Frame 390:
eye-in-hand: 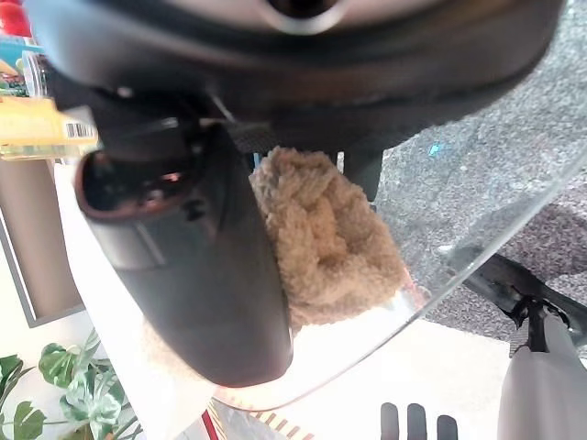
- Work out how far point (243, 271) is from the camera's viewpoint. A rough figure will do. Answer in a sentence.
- Point (243, 271) has a depth from the camera of 7 centimeters.
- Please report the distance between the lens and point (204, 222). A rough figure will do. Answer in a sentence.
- Point (204, 222) appears at a camera distance of 6 centimeters.
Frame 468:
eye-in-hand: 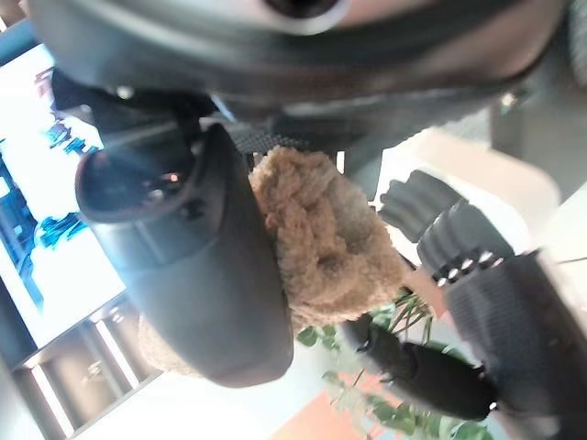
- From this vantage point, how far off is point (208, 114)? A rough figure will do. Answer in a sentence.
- The distance from the camera to point (208, 114) is 6 centimeters.
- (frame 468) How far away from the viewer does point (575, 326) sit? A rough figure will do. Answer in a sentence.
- The distance from the camera to point (575, 326) is 17 centimeters.
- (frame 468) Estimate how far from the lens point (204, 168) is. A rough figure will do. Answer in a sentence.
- The image puts point (204, 168) at a depth of 6 centimeters.
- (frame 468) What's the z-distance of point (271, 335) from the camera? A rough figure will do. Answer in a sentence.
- Point (271, 335) has a depth from the camera of 8 centimeters.
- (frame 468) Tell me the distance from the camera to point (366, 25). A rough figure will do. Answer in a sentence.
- Point (366, 25) lies at roughly 4 centimeters from the camera.
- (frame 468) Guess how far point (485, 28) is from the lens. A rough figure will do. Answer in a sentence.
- Point (485, 28) appears at a camera distance of 4 centimeters.
